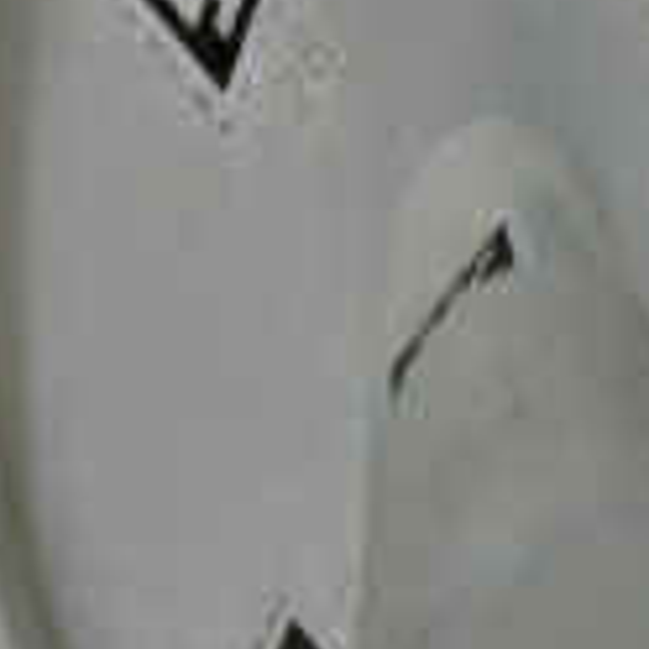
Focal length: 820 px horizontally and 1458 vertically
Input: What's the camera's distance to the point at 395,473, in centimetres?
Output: Approximately 8.4 centimetres.
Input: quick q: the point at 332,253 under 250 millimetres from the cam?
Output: yep
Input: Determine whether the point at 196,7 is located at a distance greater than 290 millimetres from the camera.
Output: nope
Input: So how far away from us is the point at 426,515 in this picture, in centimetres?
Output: 6.9 centimetres from the camera.
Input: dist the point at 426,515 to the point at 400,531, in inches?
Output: Just about 0.2 inches.
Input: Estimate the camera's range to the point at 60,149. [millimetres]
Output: That's 149 millimetres.
